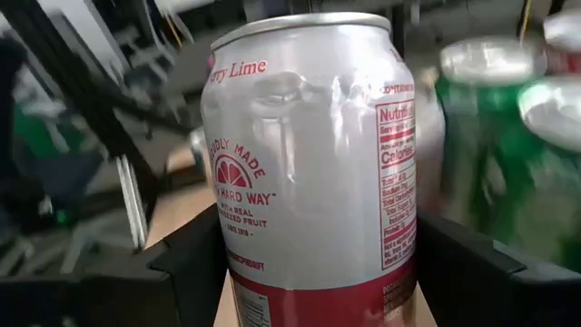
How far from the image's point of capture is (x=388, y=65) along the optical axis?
0.238 ft

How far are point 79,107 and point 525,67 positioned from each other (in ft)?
1.846

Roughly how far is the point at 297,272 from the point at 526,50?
0.198m

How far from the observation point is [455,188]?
0.209 metres

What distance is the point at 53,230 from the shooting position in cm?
61.1

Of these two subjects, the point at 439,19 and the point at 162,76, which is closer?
the point at 162,76

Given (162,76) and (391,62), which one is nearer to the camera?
(391,62)

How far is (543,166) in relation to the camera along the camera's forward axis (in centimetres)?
12.1

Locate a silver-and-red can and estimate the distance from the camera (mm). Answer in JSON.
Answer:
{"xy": [312, 155], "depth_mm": 69}

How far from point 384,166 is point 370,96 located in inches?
0.69

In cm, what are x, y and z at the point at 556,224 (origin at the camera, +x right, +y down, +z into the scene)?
(11.3, 2.7, 12.7)

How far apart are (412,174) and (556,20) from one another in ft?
0.674

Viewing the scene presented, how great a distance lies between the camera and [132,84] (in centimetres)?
248.6

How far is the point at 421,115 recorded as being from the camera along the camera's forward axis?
6.10 inches

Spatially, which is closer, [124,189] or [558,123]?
[558,123]

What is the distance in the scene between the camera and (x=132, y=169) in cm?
54.5

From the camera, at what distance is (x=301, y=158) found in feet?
0.225

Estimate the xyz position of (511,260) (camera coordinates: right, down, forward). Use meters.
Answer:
(0.048, 0.022, 0.065)
